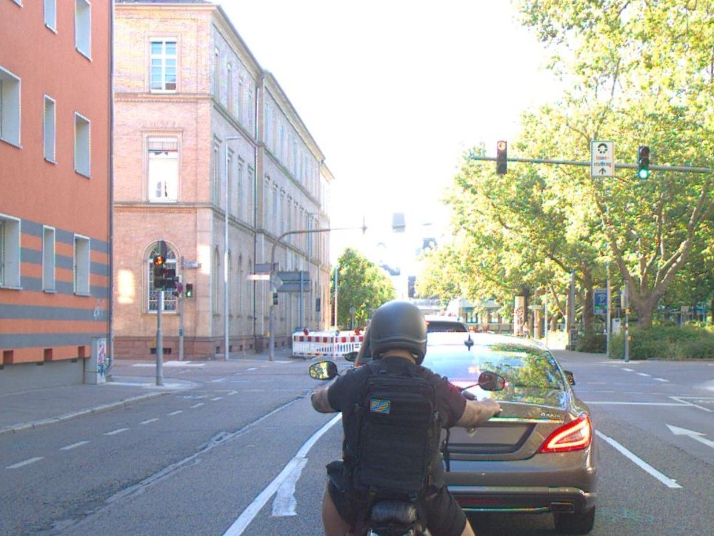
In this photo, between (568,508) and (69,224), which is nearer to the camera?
(568,508)

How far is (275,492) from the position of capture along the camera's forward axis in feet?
36.3

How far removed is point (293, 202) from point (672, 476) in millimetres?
63808

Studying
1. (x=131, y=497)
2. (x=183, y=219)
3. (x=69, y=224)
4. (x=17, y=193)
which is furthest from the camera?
(x=183, y=219)

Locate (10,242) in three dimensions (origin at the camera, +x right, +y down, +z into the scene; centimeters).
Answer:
(-706, -48, 2517)

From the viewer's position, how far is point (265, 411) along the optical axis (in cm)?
2185

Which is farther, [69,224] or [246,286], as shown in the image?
[246,286]

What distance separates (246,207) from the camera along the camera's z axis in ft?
191

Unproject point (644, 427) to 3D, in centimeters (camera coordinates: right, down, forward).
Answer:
(446, 235, 1819)

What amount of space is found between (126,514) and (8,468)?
4130 millimetres

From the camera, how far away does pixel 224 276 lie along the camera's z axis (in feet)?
170

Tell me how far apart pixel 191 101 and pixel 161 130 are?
65.6 inches

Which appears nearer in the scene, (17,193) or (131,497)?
(131,497)

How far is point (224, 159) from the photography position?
52192 mm

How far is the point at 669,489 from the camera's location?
11037 mm

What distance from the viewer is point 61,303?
27612 mm

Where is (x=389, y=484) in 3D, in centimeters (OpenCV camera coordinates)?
(13, 84, 486)

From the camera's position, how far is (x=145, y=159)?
162 ft

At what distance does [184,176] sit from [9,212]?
24.7m

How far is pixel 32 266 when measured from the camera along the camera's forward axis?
25.8 m

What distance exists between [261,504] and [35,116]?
17.6 meters

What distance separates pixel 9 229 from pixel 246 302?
108 feet

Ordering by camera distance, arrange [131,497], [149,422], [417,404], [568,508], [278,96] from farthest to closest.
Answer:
[278,96] > [149,422] > [131,497] > [568,508] > [417,404]
